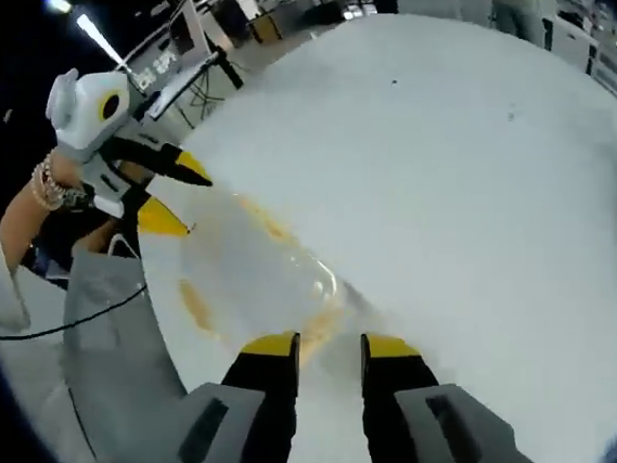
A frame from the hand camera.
Which is closer to the camera if you compare the point at x=437, y=68 and the point at x=249, y=117? -> The point at x=437, y=68.
Estimate, in the real 3D scene, the distance from the point at x=249, y=117 to the point at x=176, y=272. -> About 36.1cm.
The point at x=176, y=272 or the point at x=398, y=265, which one's closer? -> The point at x=398, y=265.
Which of the point at x=278, y=139 or the point at x=268, y=283 is the shorter distance from the camera? -> The point at x=268, y=283.
The point at x=398, y=254 is how far from the camera? -> About 21.6cm.
Tell me how far it is between the point at x=398, y=265 and the point at x=268, y=283. -> About 14.5cm.
